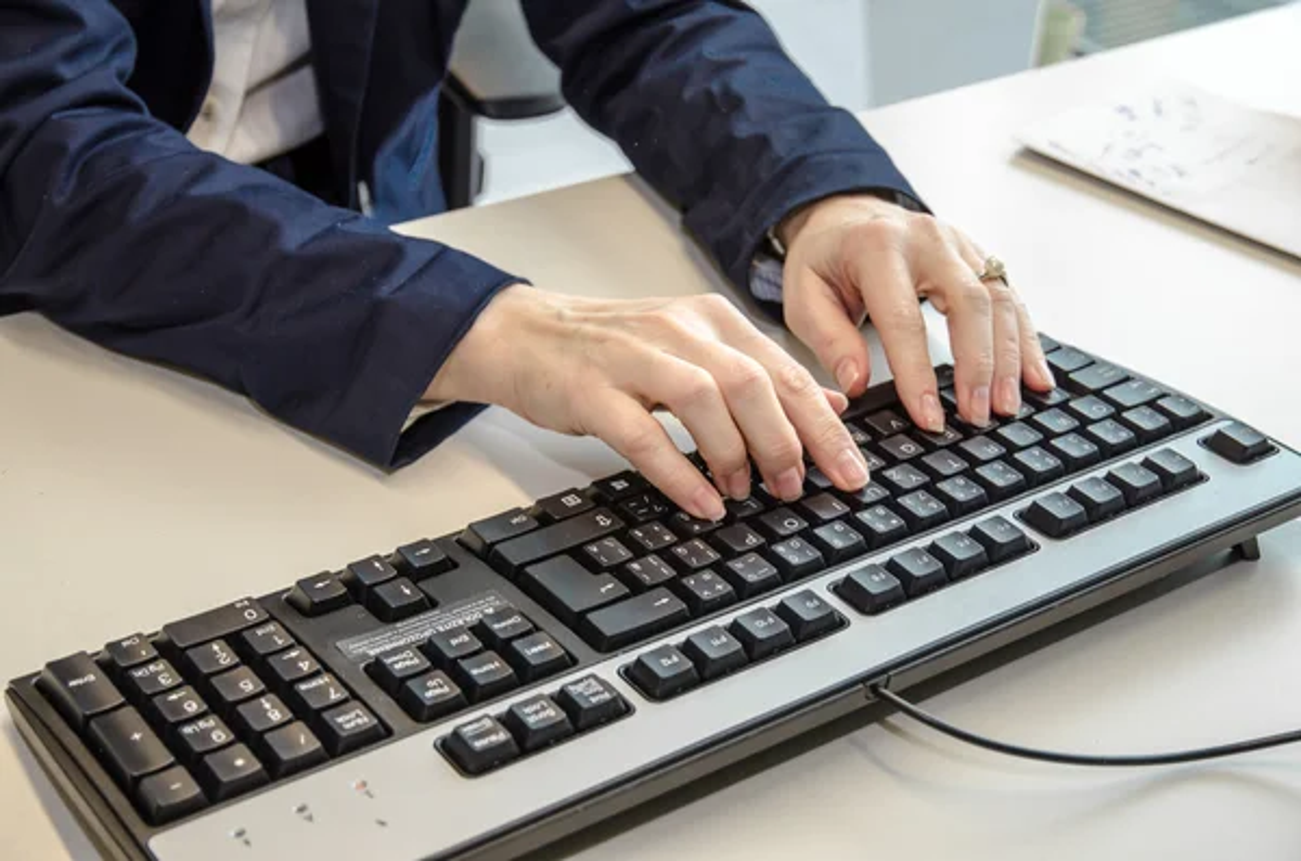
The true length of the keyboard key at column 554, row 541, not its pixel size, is 4.7 cm.
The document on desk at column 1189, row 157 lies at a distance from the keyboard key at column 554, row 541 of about 53.2 cm.
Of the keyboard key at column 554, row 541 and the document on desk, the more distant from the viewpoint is the document on desk.
